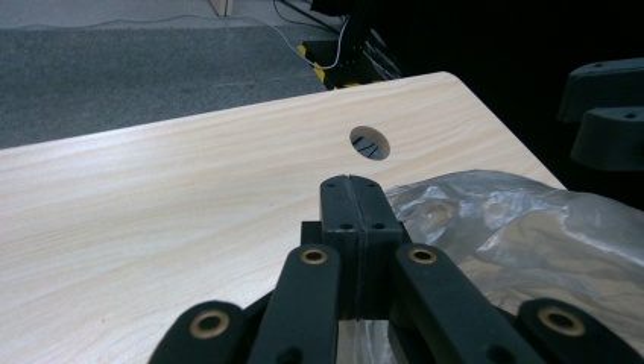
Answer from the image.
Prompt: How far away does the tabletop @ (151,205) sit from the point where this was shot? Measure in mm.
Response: 252 millimeters.

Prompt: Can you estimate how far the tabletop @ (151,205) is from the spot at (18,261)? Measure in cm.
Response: 8.2 centimeters.

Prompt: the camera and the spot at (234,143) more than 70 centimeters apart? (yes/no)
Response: No.

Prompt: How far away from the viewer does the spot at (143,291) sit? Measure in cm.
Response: 21.7 centimeters.

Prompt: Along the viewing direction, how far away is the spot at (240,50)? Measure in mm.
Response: 1396 millimeters.

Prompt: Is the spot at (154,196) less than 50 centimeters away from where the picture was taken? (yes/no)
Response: Yes.

